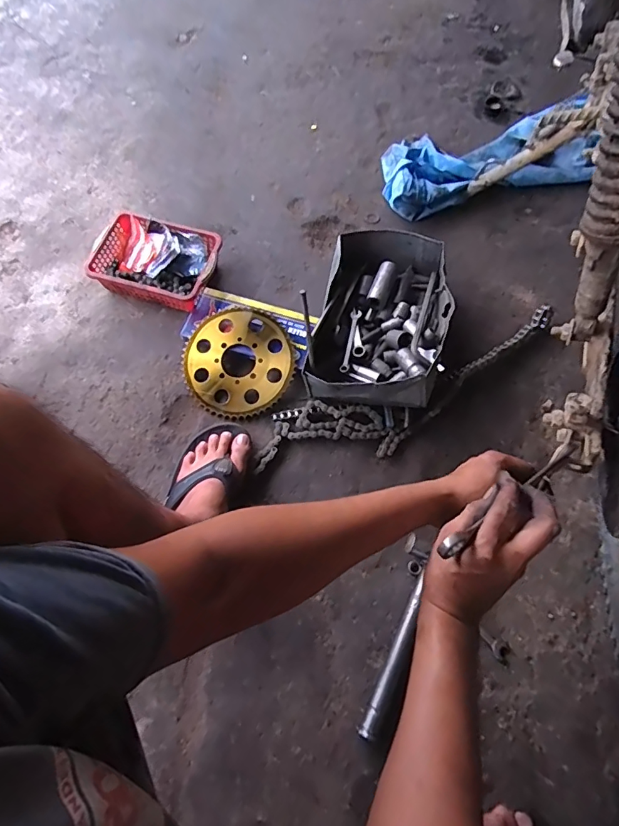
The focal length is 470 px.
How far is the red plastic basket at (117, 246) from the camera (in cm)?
91.7
